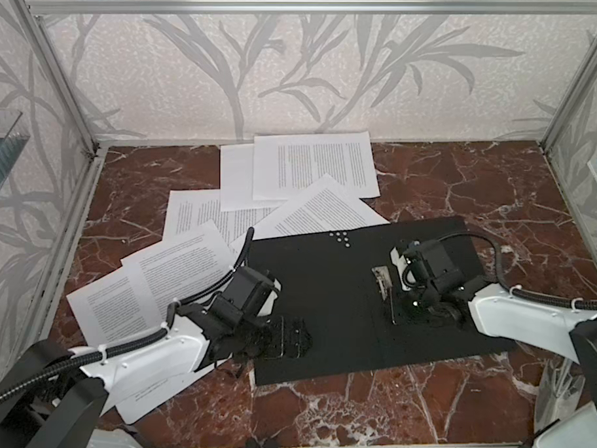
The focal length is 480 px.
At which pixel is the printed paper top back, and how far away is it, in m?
(285, 166), 1.191 m
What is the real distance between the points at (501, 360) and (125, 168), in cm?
93.0
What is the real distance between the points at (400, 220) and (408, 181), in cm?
12.4
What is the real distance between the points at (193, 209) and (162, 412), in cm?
43.4
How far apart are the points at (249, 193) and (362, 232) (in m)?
0.277
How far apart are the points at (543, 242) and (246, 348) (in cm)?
70.6
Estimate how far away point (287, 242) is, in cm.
106.0
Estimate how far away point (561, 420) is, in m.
0.610
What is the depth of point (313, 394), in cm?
85.0
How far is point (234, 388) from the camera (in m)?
0.855
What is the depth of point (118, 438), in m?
0.609
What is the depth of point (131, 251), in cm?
103.1
